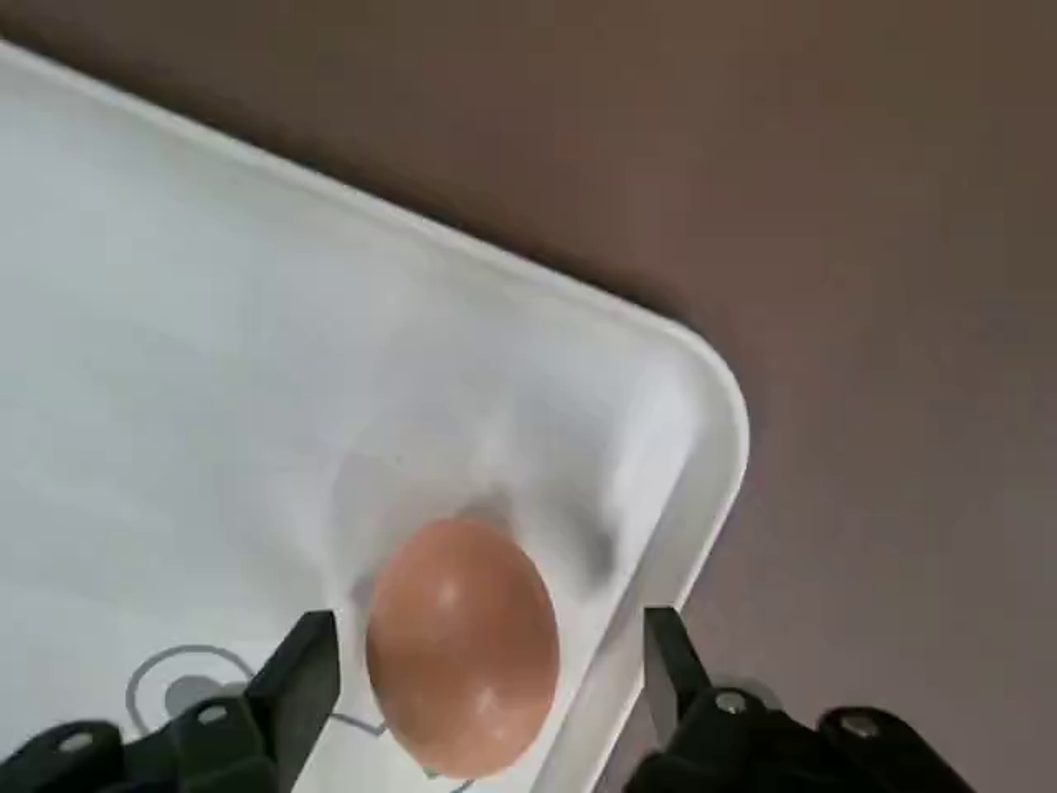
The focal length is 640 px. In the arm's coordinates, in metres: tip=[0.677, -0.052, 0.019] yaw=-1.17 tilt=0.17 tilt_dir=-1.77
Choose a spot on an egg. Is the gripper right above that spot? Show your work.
Egg: at (459, 626)
Going straight down, the gripper lands at: (495, 623)
Gap right in the picture ≈ -0.009 m
Gap up in the picture ≈ 0.014 m
Picture right, in the arm's axes = (cos(yaw), sin(yaw)) = (cos(-1.17), sin(-1.17)) = (0.390, -0.921)
Picture up, in the arm's axes = (-sin(yaw), cos(yaw)) = (0.921, 0.390)
Move = gap right × picture right + gap up × picture up = -0.009 × (0.390, -0.921) + 0.014 × (0.921, 0.390) = (0.009, 0.014) m
Target = tip + move = (0.677, -0.052) + (0.009, 0.014) = (0.686, -0.038) m
Distance to move = √(0.009² + 0.014²) = 0.017 m
Lined up (within 0.02 m)? 0.017 < 0.02, so yes
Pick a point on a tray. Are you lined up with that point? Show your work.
Tray: at (266, 370)
Going straight down, the gripper lands at: (495, 623)
Gap right in the picture ≈ -0.050 m
Gap up in the picture ≈ 0.064 m
Picture right, in the arm's axes = (cos(yaw), sin(yaw)) = (cos(-1.17), sin(-1.17)) = (0.390, -0.921)
Picture up, in the arm's axes = (-sin(yaw), cos(yaw)) = (0.921, 0.390)
Move = gap right × picture right + gap up × picture up = -0.050 × (0.390, -0.921) + 0.064 × (0.921, 0.390) = (0.039, 0.071) m
Target = tip + move = (0.677, -0.052) + (0.039, 0.071) = (0.716, 0.019) m
Distance to move = √(0.039² + 0.071²) = 0.081 m
Lined up (within 0.02 m)? 0.081 ≥ 0.02, so no
